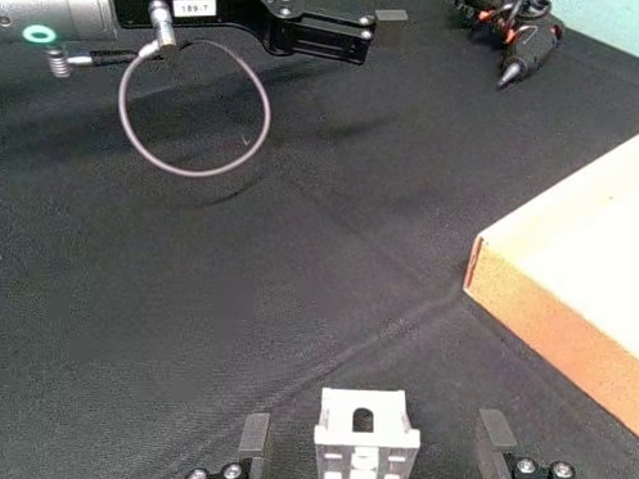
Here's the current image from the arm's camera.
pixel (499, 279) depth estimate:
234 mm.
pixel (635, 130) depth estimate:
369 mm.
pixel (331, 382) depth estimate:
224 mm.
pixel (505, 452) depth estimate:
141 mm.
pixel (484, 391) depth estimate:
220 mm.
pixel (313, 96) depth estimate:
397 mm.
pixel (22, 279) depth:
266 mm.
